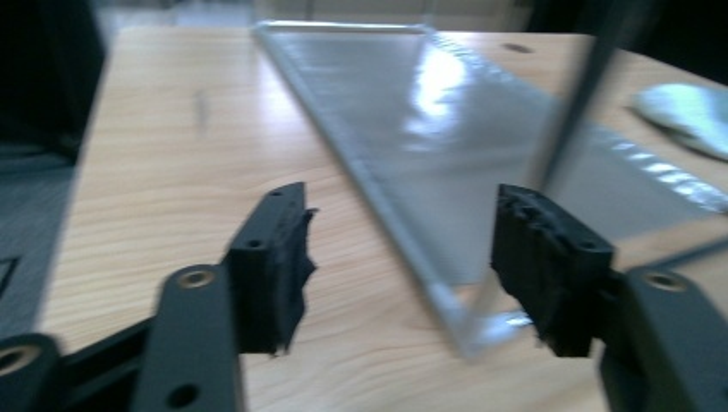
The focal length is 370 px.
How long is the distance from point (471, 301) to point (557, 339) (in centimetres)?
11.1

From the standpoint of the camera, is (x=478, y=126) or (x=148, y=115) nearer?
(x=148, y=115)

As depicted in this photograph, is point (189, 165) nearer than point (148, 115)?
Yes

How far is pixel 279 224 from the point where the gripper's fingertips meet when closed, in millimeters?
45

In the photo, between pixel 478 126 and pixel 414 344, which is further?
pixel 478 126

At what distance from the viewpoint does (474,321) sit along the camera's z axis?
0.570 ft

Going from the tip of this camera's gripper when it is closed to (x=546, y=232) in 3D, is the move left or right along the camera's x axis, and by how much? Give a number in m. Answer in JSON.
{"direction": "right", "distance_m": 0.029}

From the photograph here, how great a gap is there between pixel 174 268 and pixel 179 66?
266 mm

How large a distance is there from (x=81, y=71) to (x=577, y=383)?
4.876ft

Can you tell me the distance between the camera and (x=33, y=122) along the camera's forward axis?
116.6 centimetres

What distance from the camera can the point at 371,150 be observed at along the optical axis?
0.928 feet

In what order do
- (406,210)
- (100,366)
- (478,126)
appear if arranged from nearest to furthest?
(100,366) → (406,210) → (478,126)

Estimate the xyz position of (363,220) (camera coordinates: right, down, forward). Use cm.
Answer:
(0.0, 0.8, 22.0)

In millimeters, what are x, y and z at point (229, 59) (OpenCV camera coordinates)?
(-143, -156, 393)

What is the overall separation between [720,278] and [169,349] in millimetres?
290

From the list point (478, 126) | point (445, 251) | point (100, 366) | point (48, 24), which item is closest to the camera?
point (100, 366)

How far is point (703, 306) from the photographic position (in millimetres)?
59

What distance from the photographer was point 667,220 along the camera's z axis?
25.8 centimetres

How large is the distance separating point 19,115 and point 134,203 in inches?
53.04

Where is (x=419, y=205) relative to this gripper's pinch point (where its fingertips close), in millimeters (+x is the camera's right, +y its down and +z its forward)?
(26, -8, 124)

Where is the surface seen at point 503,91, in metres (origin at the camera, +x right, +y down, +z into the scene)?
(0.157, -0.128, 0.417)

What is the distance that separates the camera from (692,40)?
100.4cm

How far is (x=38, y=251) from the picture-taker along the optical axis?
37.15 inches

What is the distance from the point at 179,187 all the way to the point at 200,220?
0.034m

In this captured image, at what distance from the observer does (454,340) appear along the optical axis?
165 mm

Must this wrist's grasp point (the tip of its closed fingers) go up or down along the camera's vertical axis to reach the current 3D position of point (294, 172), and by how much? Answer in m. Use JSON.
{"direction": "up", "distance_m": 0.030}

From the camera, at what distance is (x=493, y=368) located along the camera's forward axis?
15.7 cm
